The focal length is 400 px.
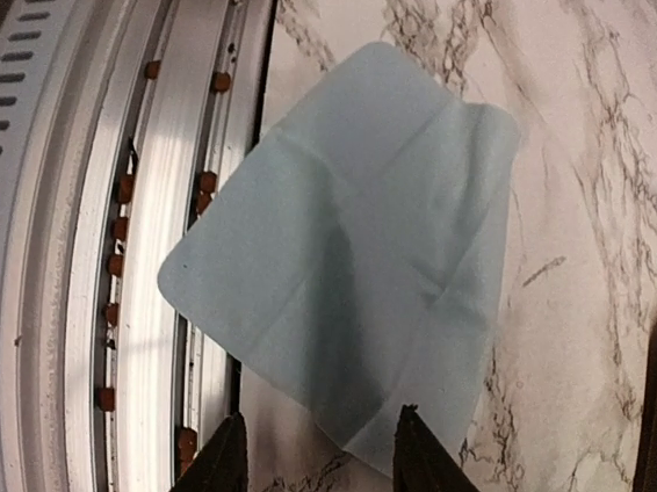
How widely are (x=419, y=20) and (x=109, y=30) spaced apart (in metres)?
0.136

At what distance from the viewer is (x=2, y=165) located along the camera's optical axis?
0.115 m

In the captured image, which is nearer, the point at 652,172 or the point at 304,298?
the point at 304,298

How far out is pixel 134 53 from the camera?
0.435 feet

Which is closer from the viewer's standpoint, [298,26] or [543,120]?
[298,26]

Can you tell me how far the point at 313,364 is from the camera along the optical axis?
129mm

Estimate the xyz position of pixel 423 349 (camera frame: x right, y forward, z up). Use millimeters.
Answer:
(34, 138, -37)

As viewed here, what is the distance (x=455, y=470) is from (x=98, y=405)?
0.380ft

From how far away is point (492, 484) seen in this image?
13.7cm

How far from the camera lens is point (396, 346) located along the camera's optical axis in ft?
0.446

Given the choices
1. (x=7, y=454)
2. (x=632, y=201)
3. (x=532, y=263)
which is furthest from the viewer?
(x=632, y=201)

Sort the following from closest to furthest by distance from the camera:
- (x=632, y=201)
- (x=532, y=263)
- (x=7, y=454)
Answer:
(x=7, y=454), (x=532, y=263), (x=632, y=201)

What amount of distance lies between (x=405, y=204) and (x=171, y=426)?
0.114 meters

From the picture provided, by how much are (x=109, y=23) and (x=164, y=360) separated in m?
0.135

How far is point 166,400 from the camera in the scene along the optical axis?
0.120 metres

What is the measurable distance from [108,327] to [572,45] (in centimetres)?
26.9

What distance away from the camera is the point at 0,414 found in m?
0.103

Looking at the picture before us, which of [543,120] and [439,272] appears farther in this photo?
[543,120]

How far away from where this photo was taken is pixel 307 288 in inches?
5.22

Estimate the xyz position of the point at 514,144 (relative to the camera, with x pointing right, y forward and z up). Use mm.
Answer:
(82, 160, 44)

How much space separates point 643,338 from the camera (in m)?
0.165

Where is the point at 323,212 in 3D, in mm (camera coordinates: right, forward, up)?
(-2, 137, 11)

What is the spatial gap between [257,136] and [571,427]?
185mm
